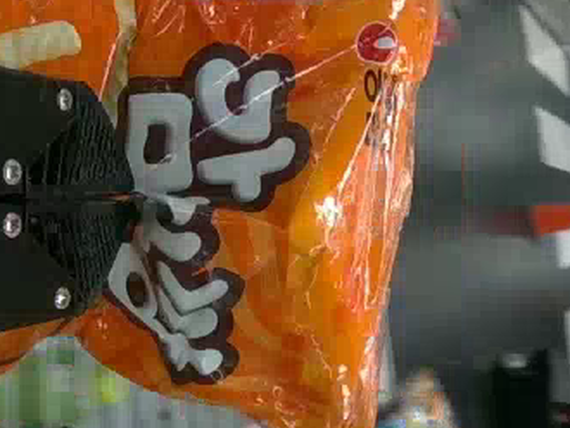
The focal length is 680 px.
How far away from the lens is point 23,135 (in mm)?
140

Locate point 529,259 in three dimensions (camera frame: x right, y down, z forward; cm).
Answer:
(148.0, 27.9, 400.3)

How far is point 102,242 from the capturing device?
0.168m

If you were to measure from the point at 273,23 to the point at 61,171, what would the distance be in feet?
0.218

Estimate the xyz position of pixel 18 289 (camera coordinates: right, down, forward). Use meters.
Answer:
(-0.052, 0.015, 0.141)

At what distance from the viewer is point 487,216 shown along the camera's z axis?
3.653m

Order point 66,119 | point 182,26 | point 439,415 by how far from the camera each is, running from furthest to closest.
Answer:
point 439,415
point 182,26
point 66,119

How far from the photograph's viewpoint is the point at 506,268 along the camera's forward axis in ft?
12.244

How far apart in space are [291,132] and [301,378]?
0.062 meters

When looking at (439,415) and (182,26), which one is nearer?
(182,26)

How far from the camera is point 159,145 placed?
0.607 feet

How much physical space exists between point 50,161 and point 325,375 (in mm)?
82

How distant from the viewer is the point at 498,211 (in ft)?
12.356

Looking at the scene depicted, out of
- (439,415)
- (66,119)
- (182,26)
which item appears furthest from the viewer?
(439,415)

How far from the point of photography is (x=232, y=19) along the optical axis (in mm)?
183

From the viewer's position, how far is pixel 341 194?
0.547 ft

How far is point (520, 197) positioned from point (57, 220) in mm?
4185

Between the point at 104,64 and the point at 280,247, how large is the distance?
69 mm

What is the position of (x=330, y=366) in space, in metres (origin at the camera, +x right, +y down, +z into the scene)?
(0.012, 0.038, 0.171)

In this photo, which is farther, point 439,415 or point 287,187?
point 439,415

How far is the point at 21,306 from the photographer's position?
142 millimetres
